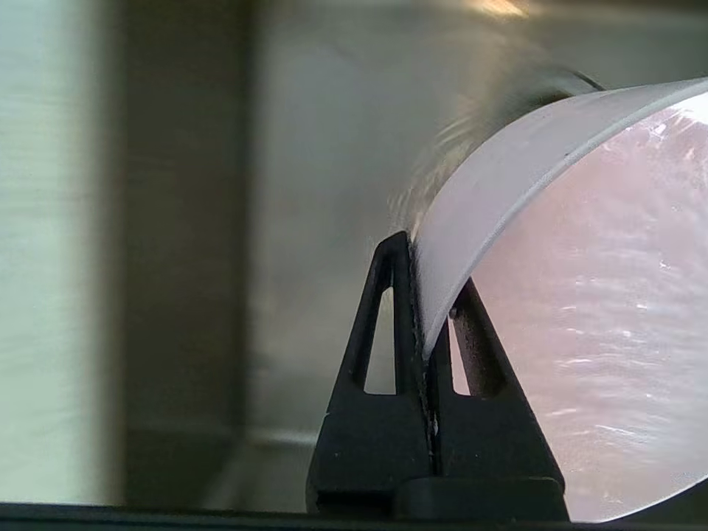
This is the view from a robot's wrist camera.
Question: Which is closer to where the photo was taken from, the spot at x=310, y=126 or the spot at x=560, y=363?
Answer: spot at x=560, y=363

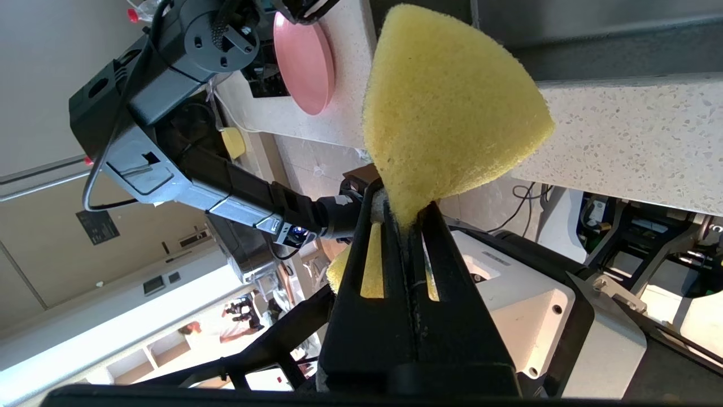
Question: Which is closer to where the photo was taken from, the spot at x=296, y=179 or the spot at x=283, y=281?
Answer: spot at x=283, y=281

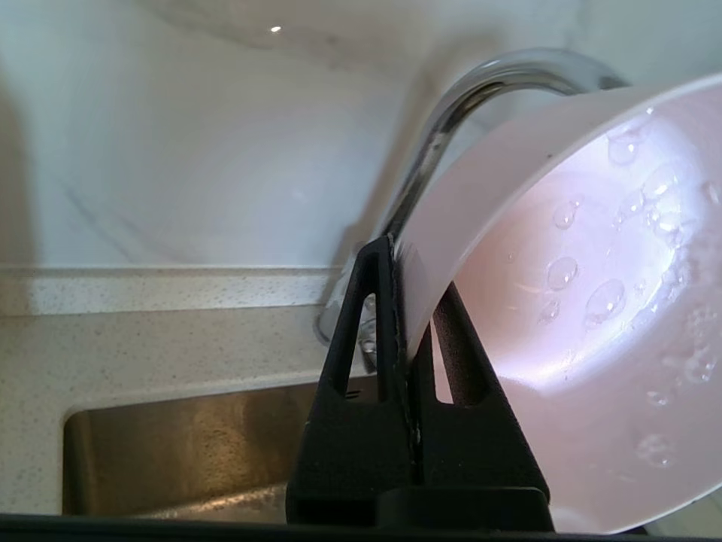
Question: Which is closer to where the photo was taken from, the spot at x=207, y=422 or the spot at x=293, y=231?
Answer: spot at x=207, y=422

